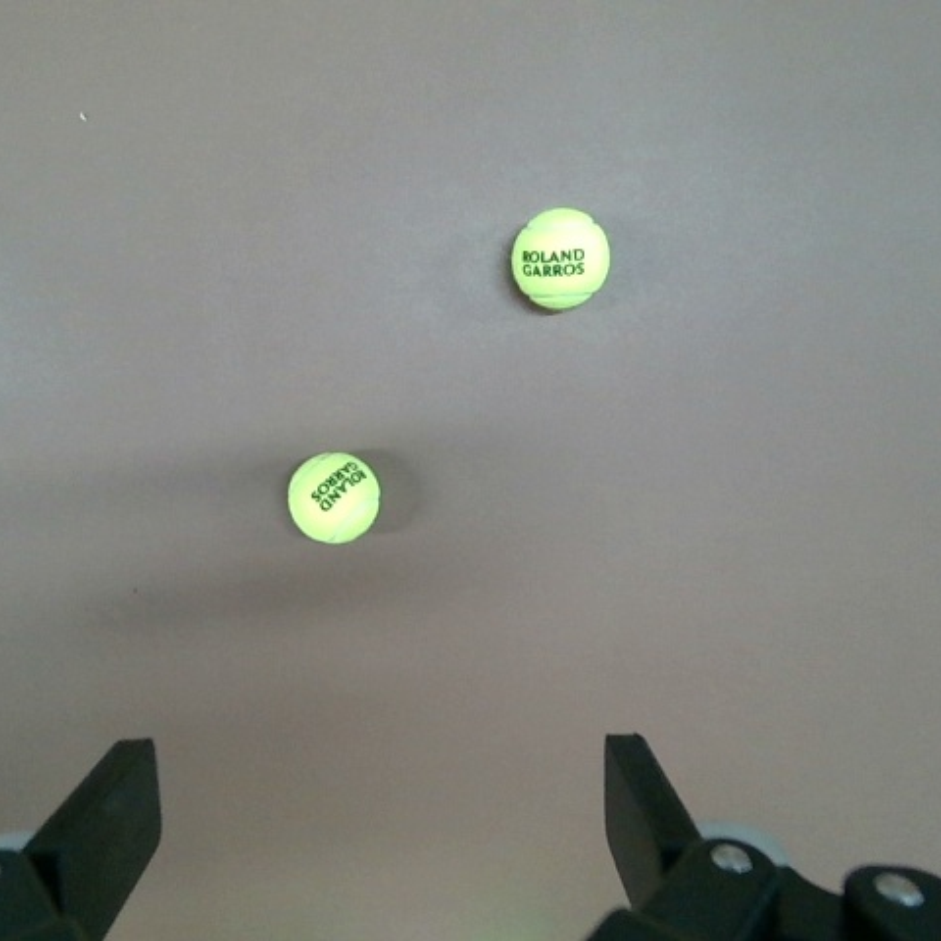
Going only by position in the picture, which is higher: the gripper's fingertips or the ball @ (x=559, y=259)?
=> the ball @ (x=559, y=259)
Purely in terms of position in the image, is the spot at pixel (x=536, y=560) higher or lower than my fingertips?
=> higher
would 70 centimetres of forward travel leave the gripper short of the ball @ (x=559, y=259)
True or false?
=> false
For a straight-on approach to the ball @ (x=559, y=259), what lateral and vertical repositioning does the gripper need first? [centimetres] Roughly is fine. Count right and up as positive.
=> 10, 16
